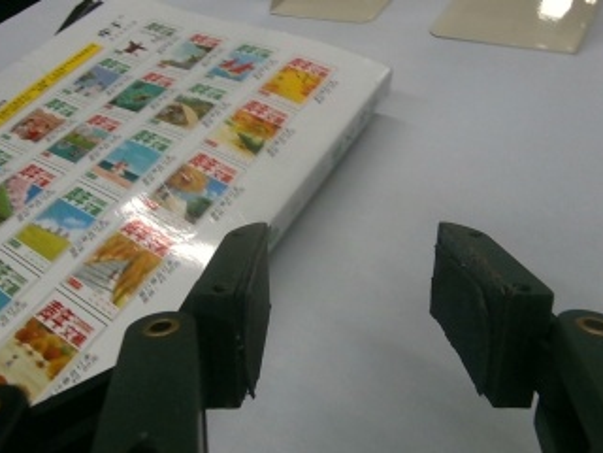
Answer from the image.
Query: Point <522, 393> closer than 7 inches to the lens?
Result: yep
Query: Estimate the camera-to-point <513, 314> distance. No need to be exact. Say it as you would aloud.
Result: three inches
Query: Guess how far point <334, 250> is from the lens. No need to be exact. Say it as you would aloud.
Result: seven inches
